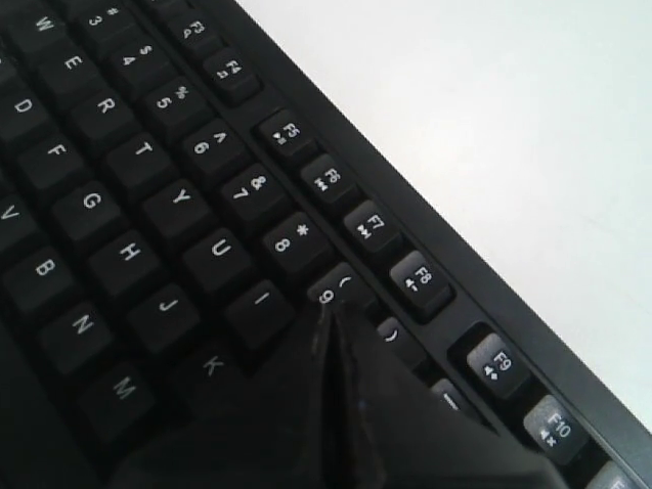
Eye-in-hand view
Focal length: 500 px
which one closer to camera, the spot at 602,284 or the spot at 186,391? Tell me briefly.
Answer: That would be the spot at 186,391.
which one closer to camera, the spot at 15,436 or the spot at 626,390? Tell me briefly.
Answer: That would be the spot at 15,436.
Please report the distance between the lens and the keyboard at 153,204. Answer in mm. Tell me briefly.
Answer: Roughly 140 mm from the viewpoint.
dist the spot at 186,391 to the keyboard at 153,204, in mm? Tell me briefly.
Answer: approx 51 mm
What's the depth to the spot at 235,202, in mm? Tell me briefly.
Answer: Maybe 141 mm.
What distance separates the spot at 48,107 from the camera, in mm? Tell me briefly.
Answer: 152 mm.
